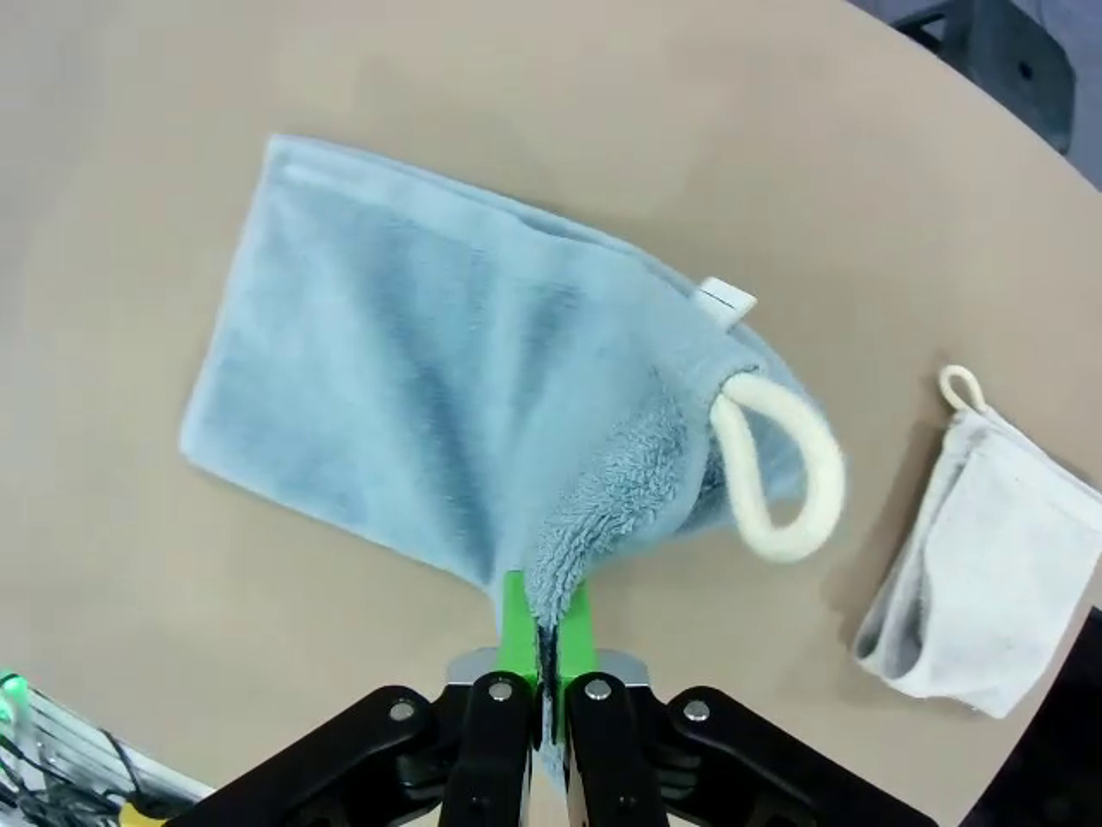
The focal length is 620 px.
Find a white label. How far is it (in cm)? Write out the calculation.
Pixel: (741, 302)
Opposite edges: (704, 282), (743, 316)
Size in pixels = sqrt((743 - 704)^2 + (316 - 282)^2) = 52 px
True size ≈ 2.5 cm
Distance = focal length * true size / size in pixels = 620 * 2.5 / 52 = 29.8 cm
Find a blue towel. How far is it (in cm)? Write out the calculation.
Pixel: (457, 374)
Opposite edges: (404, 553), (558, 218)
Size in pixels = sqrt((558 - 404)^2 + (553 - 218)^2) = 369 px
True size ≈ 17.8 cm
Distance = focal length * true size / size in pixels = 620 * 17.8 / 369 = 29.9 cm
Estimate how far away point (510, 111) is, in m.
0.265
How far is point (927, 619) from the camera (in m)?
0.298
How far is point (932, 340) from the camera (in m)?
0.294
